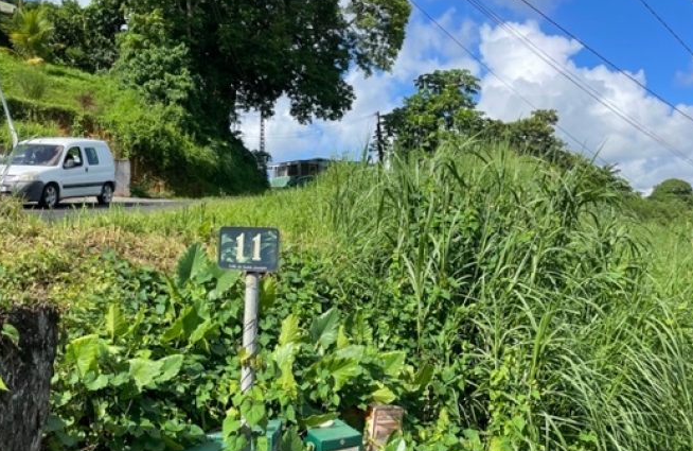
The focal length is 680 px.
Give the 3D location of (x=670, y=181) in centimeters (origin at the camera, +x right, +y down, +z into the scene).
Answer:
(1424, -191, 2981)

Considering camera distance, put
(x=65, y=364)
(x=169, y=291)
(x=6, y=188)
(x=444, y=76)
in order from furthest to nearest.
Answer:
1. (x=444, y=76)
2. (x=6, y=188)
3. (x=169, y=291)
4. (x=65, y=364)

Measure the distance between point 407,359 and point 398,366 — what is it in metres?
0.35

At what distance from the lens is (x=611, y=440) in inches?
146

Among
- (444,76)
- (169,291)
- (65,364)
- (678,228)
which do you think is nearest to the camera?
(65,364)

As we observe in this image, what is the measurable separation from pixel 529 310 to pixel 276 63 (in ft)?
73.3

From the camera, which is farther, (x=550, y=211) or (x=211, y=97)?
(x=211, y=97)

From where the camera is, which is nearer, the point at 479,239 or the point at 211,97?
the point at 479,239

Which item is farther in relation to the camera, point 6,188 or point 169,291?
point 6,188

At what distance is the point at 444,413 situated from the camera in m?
3.62

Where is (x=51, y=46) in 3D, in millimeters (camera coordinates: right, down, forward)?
(-12995, -7886, 30018)

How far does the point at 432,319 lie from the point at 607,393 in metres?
1.07

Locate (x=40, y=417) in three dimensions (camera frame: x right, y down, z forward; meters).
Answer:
(-0.92, 0.58, 2.05)

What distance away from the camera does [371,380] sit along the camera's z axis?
338 cm

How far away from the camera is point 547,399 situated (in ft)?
12.5

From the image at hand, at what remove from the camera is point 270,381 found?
309cm

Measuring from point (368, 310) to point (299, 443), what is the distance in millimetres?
1517

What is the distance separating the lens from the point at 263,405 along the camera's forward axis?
8.64 ft

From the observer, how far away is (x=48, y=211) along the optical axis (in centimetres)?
527

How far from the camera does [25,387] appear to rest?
1.98m

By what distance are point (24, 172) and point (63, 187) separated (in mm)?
1431

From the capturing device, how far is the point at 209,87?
25589 mm

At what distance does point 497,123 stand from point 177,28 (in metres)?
20.1
